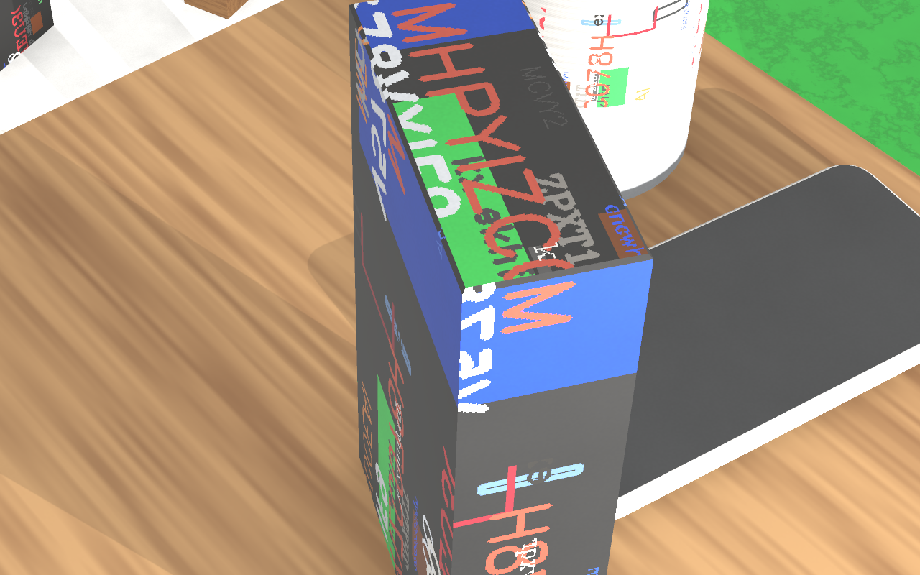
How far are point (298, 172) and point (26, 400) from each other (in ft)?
0.385

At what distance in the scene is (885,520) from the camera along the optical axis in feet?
1.542

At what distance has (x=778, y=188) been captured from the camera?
55.8cm

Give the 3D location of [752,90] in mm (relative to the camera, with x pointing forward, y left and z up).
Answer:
(591, -97, 65)

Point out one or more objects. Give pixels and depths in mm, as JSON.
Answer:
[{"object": "phone", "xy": [769, 325], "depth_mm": 507}]

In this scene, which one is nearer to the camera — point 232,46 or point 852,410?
point 852,410

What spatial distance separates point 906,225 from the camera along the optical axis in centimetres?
53.7

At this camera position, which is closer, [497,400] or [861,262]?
[497,400]

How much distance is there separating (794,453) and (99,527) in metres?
0.187

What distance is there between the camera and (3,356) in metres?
0.502

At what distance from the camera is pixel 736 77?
59.6 centimetres

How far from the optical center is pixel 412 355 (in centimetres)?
37.3

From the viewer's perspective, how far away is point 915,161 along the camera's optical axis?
2278 mm

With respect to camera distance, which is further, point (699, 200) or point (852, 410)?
point (699, 200)

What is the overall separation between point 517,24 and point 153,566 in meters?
0.177

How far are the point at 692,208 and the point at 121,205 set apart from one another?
0.175 metres

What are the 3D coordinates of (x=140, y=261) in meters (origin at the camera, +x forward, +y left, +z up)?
(0.529, 0.095, 0.008)

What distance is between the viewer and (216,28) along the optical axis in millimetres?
1215
